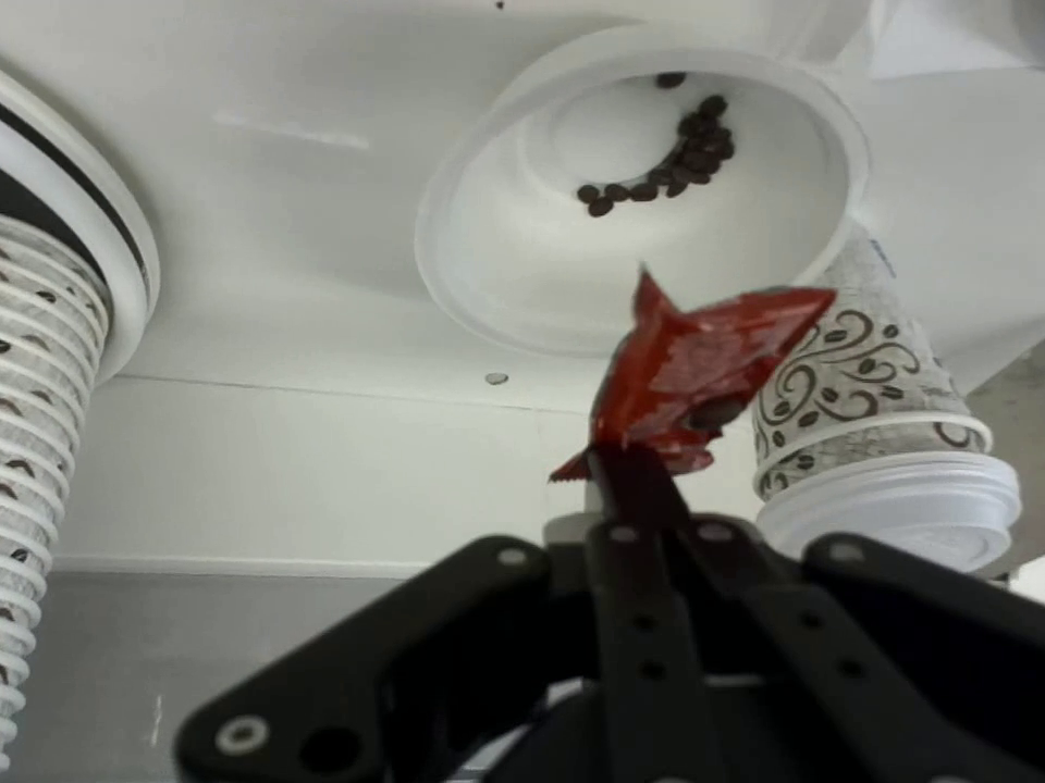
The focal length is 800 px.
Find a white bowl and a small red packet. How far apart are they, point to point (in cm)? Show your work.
White bowl: pixel (529, 264), depth: about 36.1 cm
Small red packet: pixel (693, 362), depth: about 14.7 cm
Offset in the image plane: about 5.7 cm
Depth offset = 36.1 - 14.7 = 21.4 cm
Straight-line distance = sqrt(offset in the image plane^2 + depth offset^2) = sqrt(5.7^2 + 21.4^2) = 22.1 cm
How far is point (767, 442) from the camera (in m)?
0.33
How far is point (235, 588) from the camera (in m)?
0.41
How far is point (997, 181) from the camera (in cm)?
33.7
